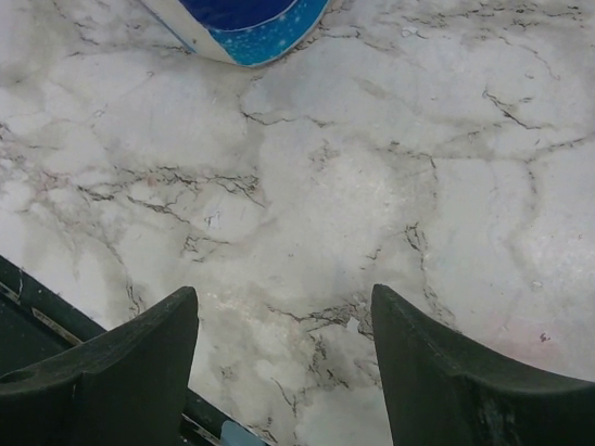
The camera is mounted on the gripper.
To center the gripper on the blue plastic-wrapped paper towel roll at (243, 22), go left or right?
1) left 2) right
1) left
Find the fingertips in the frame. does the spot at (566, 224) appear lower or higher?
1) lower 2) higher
2) higher
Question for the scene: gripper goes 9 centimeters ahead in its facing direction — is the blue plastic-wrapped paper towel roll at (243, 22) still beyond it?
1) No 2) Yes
2) Yes
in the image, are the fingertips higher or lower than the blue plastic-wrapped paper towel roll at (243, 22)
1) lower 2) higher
1) lower
